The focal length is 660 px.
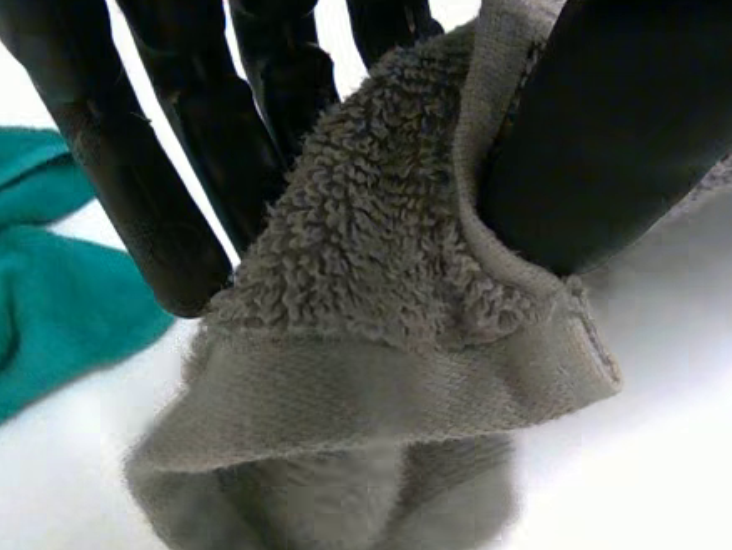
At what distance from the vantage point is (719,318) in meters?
0.25

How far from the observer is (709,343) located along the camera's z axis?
0.807 ft

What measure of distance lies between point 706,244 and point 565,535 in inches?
5.33

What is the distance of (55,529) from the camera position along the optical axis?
0.26 meters

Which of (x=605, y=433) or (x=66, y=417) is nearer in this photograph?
(x=605, y=433)

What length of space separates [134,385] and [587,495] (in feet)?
0.64

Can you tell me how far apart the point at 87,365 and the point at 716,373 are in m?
0.26

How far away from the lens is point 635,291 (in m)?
0.27

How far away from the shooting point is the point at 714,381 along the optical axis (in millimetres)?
238

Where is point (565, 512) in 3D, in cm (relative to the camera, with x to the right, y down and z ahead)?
(6.9, 8.2, 22.3)

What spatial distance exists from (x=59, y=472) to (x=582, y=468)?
210mm

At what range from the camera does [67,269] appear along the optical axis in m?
0.33

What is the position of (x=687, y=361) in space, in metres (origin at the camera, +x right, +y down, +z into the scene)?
(0.121, 0.033, 0.244)

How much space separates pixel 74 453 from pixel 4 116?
302mm

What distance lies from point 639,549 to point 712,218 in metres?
0.14

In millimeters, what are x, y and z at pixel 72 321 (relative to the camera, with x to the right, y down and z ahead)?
(-138, 22, 309)

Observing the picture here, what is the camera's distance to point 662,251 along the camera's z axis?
10.77 inches

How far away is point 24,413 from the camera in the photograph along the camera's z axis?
293mm

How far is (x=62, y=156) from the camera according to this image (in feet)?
1.21
